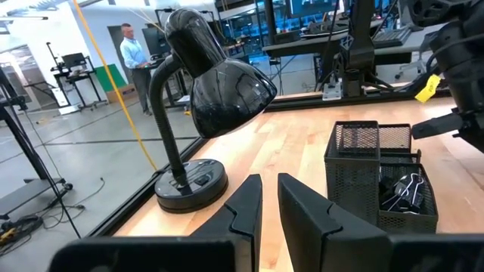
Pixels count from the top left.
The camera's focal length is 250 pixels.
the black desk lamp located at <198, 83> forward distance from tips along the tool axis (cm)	22.9
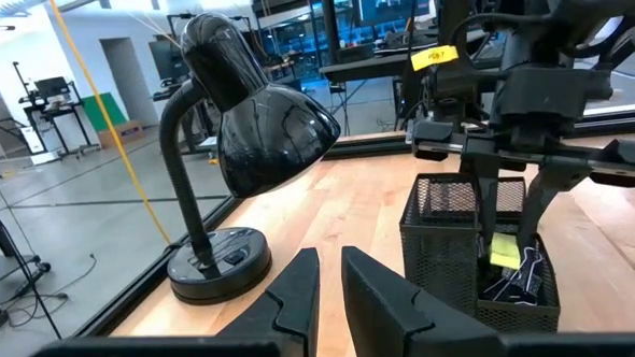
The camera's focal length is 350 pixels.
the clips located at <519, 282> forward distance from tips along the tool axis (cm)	13.7
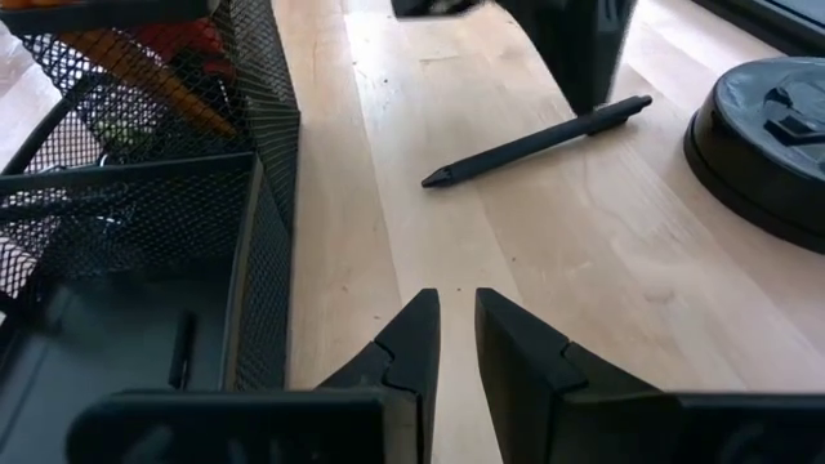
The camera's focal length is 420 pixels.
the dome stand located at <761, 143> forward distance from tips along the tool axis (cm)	8.9
